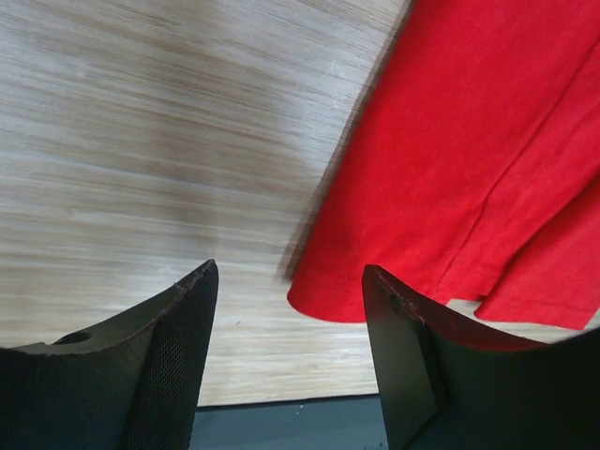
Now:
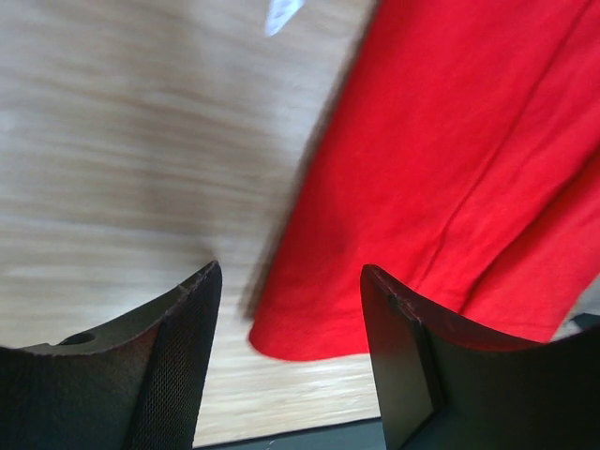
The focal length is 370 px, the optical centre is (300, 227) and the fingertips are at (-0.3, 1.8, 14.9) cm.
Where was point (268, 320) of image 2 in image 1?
[308, 280]
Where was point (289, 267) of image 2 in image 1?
[330, 228]
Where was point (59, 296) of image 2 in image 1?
[119, 244]
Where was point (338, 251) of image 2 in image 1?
[380, 214]
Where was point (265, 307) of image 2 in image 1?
[305, 268]
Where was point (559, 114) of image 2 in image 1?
out of view
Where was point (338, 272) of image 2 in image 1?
[379, 235]
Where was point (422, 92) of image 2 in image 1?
[472, 52]
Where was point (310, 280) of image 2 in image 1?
[352, 241]
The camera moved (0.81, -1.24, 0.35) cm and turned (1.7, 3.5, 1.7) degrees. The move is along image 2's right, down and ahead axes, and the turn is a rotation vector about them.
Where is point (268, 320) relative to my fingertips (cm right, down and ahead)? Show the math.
Same point in image 1: (308, 280)
Lens distortion: small
Corrected for the turn = (308, 280) rotated by (-1.7, -3.5, -1.7) degrees = (287, 291)
Disparity in y = 291 - 320 = -29 px
Pixels from centre = 291 - 227 = 64 px
Depth = (focal length × move down - pixels from centre × move ahead) / disparity = (370 × (-1.24) - 64 × 0.35) / (-29) = (-458.8 - 22.4) / (-29) = -481.2 / (-29) = 16.6 cm
Right of the camera = (x - centre x) × depth / focal length = (268 - 300) × 16.6 / 370 = -1.4 cm
Down from the camera = (y - centre y) × depth / focal length = (320 - 227) × 16.6 / 370 = 4.2 cm
Offset = (right, down, depth) - fingertips = (-1.4, 4.2, 16.6) - (-0.3, 1.8, 14.9) = (-1.1, 2.4, 1.7) cm
Between the fingers? no
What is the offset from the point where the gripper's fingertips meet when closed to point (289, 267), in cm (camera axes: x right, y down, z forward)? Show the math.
Same point in image 1: (330, 228)
Lens distortion: small
Corrected for the turn = (330, 228) rotated by (-1.7, -3.5, -1.7) degrees = (308, 238)
Disparity in y = 238 - 267 = -29 px
Pixels from centre = 238 - 227 = 11 px
Depth = (focal length × move down - pixels from centre × move ahead) / disparity = (370 × (-1.24) - 11 × 0.35) / (-29) = (-458.8 - 3.85) / (-29) = -462.65 / (-29) = 16.0 cm
Right of the camera = (x - centre x) × depth / focal length = (289 - 300) × 16.0 / 370 = -0.5 cm
Down from the camera = (y - centre y) × depth / focal length = (267 - 227) × 16.0 / 370 = 1.7 cm
Offset = (right, down, depth) - fingertips = (-0.5, 1.7, 16.0) - (-0.3, 1.8, 14.9) = (-0.2, -0.1, 1.1) cm
Between the fingers? maybe
